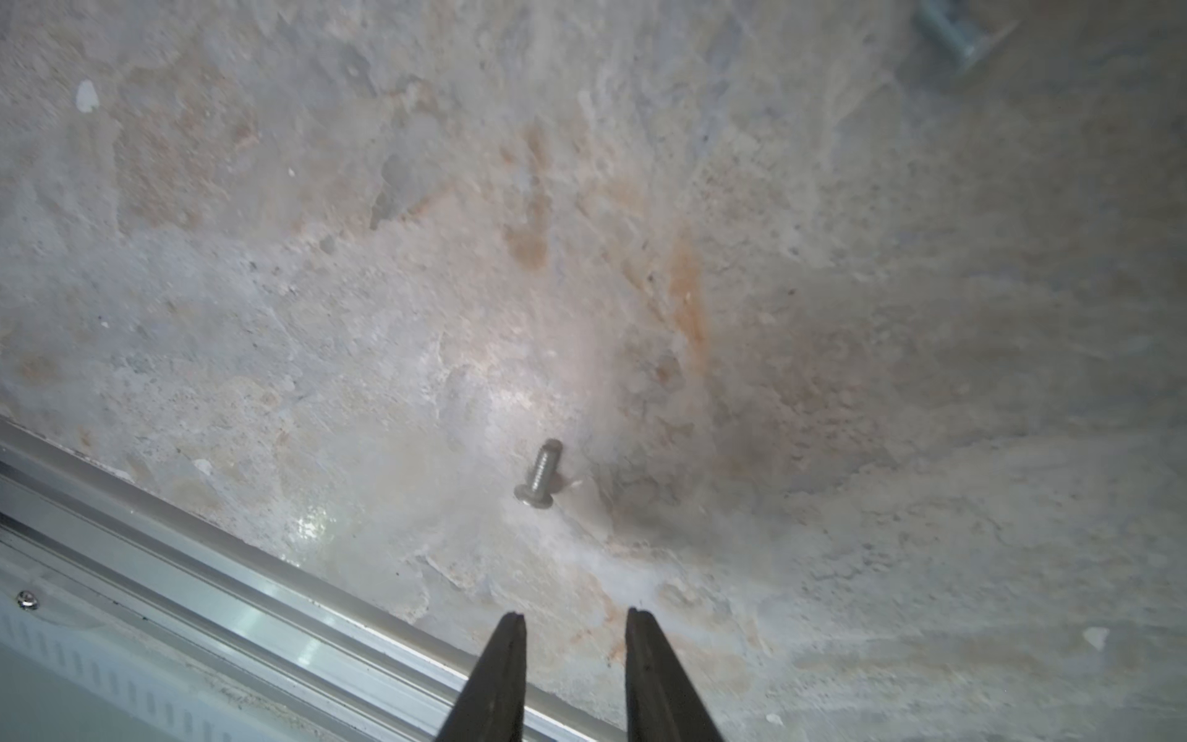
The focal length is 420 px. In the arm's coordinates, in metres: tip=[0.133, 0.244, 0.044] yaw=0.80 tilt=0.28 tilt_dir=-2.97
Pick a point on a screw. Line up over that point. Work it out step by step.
Screw: at (533, 493)
Going straight down, the gripper lands at: (604, 535)
Gap right in the image ≈ -0.022 m
Gap up in the image ≈ 0.011 m
Image right, in the arm's axes = (cos(yaw), sin(yaw)) = (cos(0.80), sin(0.80)) = (0.697, 0.717)
Image up, in the arm's axes = (-sin(yaw), cos(yaw)) = (-0.717, 0.697)
Move = gap right × image right + gap up × image up = -0.022 × (0.697, 0.717) + 0.011 × (-0.717, 0.697) = (-0.023, -0.008) m
Target = tip + move = (0.133, 0.244) + (-0.023, -0.008) = (0.110, 0.236) m
Length of the move = √((-0.023)² + (-0.008)²) = 0.024 m
Lined up before moving (within 0.02 m)? 0.024 ≥ 0.02, so no
